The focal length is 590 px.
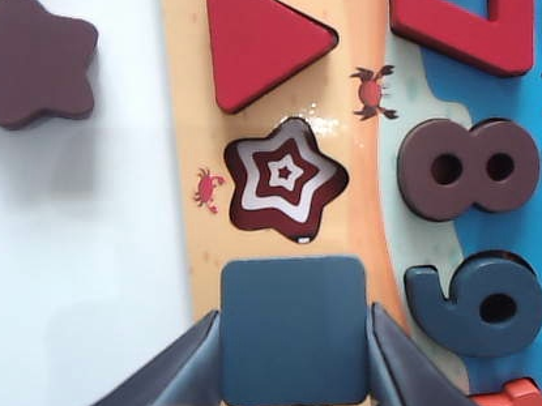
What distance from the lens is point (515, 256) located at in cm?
17.0

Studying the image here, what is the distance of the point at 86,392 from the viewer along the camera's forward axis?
0.575 ft

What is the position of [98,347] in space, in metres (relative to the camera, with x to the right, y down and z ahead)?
(-0.049, 0.041, 0.174)

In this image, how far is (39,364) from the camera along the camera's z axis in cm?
17.4

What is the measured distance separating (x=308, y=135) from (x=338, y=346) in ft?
0.249

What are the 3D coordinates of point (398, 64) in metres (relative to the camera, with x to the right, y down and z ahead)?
(0.036, -0.039, 0.167)

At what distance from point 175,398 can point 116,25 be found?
0.382 ft

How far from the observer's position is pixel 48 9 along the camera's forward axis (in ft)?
0.553

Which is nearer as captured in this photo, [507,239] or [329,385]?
[329,385]

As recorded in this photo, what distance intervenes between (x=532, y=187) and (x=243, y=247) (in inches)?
3.30

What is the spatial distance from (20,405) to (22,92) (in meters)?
0.087

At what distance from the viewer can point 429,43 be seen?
6.44 inches

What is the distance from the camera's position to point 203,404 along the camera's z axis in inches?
4.02

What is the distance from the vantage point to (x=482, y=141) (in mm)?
162

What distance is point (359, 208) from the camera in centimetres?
16.9

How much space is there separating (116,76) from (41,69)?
0.79 inches

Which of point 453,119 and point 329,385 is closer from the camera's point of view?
point 329,385

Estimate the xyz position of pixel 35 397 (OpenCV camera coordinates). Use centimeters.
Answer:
(-6.6, 5.5, 17.5)

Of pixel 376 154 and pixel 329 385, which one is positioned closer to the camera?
pixel 329 385

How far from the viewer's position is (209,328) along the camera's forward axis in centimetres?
11.1

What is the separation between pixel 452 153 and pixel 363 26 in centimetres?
4.3
